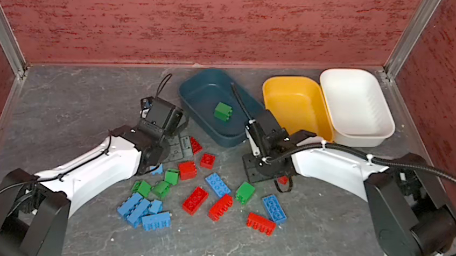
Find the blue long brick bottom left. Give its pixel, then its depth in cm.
(151, 222), 89.0 cm
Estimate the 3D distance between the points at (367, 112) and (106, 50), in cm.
80.5
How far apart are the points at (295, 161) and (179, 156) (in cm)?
25.8
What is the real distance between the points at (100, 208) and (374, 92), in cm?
81.9
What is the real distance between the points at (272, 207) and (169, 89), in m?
0.463
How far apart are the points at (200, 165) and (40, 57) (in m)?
0.655
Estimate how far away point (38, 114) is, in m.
1.125
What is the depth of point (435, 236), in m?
0.501
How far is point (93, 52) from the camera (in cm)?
124.3
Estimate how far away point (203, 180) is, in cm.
97.9
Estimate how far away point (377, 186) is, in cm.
50.4
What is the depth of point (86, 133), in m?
1.087
